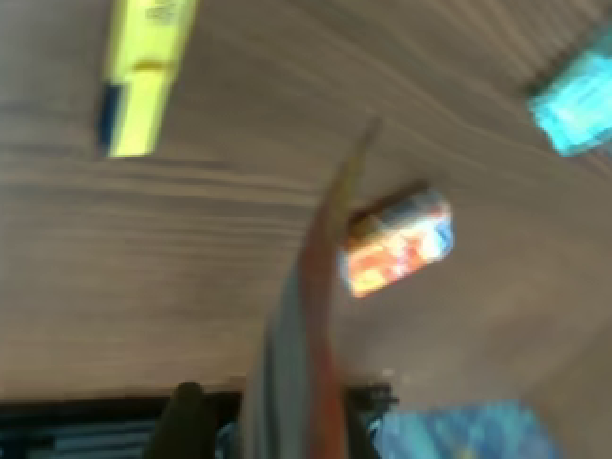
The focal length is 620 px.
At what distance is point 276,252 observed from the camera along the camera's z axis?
37.9cm

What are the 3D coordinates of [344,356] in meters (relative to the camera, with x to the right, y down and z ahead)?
(0.032, 0.110, 0.550)

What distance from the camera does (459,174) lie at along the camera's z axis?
41.7cm

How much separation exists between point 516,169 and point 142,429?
0.320 m

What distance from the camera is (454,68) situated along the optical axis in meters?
0.331

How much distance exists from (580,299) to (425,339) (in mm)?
256

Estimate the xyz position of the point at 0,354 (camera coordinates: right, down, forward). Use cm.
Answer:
(-16.7, 6.8, 32.4)

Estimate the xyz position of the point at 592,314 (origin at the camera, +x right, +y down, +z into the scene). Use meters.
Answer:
(0.365, 0.108, 0.832)

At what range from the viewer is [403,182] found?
1.278 ft

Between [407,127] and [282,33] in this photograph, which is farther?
[407,127]

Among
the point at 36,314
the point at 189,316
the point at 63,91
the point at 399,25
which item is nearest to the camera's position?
the point at 63,91

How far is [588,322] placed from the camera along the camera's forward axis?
847 mm

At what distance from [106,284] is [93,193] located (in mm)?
70

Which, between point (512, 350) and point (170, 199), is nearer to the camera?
point (170, 199)

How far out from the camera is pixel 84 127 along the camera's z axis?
243 mm

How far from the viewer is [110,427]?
0.407 m

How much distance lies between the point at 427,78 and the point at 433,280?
0.759ft

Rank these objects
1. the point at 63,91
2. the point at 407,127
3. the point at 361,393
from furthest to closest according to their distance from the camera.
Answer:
the point at 361,393
the point at 407,127
the point at 63,91

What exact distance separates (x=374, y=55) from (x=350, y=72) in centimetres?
1.4

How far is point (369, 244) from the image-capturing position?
385mm

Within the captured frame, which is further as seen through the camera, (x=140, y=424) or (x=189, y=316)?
(x=140, y=424)

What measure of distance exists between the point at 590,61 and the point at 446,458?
2.850 ft

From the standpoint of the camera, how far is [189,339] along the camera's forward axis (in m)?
0.405
